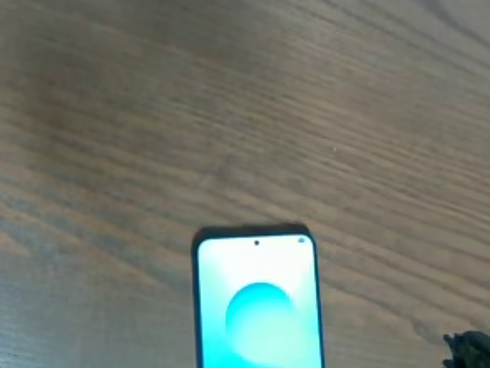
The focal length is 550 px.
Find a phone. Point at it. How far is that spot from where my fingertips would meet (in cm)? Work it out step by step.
Where the fingertips would meet: pixel (174, 365), depth ≈ 9.5 cm
Phone: pixel (260, 330), depth ≈ 31.0 cm
Ahead = object depth - fingertip depth = 31.0 - 9.5 = 21.5 cm
Right of the fingertips ≈ 4.7 cm
Down from the fingertips ≈ 5.6 cm
Total distance = sqrt(ahead^2 + right^2 + down^2) = sqrt(21.5^2 + 4.7^2 + 5.6^2) = 22.7 cm
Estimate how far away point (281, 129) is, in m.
0.344
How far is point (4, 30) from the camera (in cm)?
30.9
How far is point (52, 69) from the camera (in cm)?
31.3
